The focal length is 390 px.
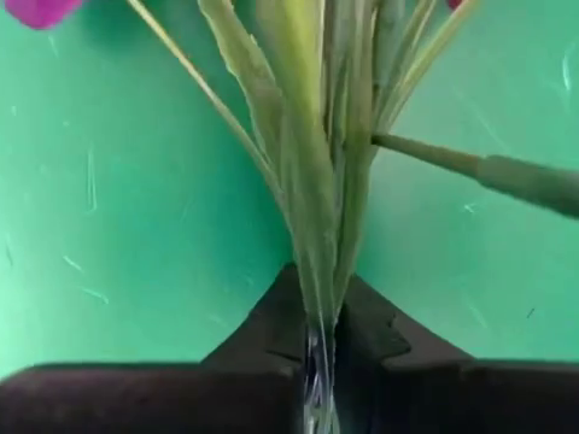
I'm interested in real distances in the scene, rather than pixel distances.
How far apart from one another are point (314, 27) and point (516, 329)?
9.7 cm

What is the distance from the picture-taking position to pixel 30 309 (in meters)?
0.106

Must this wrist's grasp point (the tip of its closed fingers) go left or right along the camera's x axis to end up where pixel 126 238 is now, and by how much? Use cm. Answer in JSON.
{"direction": "left", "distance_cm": 5.0}

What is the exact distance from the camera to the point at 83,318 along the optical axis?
0.108 metres

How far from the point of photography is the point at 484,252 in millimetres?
106

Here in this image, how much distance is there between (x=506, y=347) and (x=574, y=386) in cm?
8.9

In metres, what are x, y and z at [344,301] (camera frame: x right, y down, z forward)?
(0.011, 0.017, 0.080)

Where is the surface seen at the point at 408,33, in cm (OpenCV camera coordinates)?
(2.6, -4.1, 8.7)

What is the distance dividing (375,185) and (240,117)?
37 millimetres

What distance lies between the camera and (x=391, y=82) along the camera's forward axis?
8.8cm

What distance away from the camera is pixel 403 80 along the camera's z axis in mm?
90

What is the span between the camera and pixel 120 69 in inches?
3.67

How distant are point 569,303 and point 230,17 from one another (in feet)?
0.382

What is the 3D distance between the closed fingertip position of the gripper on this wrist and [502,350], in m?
0.058

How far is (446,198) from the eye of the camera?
10.0 cm

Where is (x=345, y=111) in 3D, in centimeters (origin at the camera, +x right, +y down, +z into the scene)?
(1.2, -2.3, 8.6)

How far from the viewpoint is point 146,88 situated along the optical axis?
94mm

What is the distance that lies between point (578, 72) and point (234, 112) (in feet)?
0.275

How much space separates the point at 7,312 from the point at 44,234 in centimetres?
2.7

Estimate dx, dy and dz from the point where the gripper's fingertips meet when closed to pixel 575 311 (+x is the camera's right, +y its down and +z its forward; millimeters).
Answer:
(73, 9, 1)

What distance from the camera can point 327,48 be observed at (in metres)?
0.084
